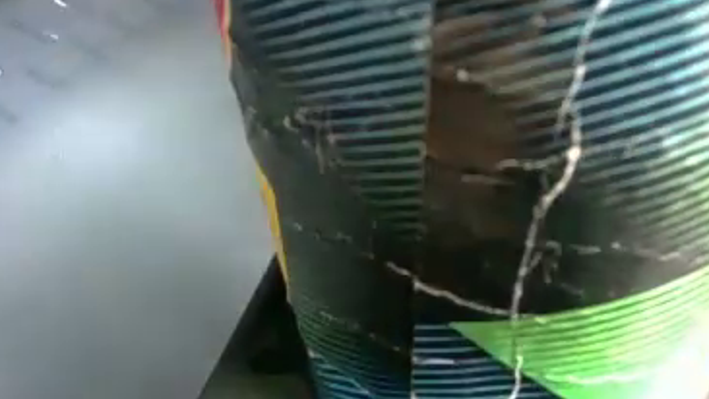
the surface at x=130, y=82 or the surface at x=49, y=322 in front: the surface at x=49, y=322
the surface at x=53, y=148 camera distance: 26.6 cm
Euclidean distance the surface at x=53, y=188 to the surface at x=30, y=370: 7.5 cm
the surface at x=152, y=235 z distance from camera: 25.1 cm
